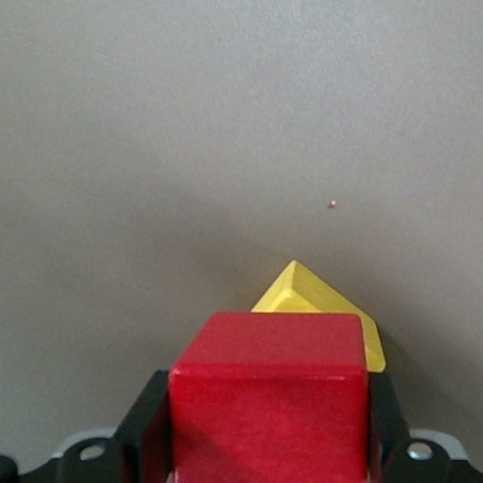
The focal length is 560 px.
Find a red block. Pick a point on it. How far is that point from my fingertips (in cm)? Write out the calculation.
Where the fingertips would meet: pixel (271, 401), depth: about 16.4 cm
Red block: pixel (268, 386), depth: about 13.4 cm
Ahead = object depth - fingertip depth = 13.4 - 16.4 = -3.0 cm
Right of the fingertips: about 0.1 cm
Down from the fingertips: about -1.5 cm
Distance = sqrt(ahead^2 + right^2 + down^2) = sqrt((-3.0)^2 + 0.1^2 + (-1.5)^2) = 3.4 cm
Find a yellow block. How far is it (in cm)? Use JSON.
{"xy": [297, 292], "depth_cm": 22.0}
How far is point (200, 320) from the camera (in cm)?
26.1
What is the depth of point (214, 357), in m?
0.141
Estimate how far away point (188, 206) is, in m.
0.255
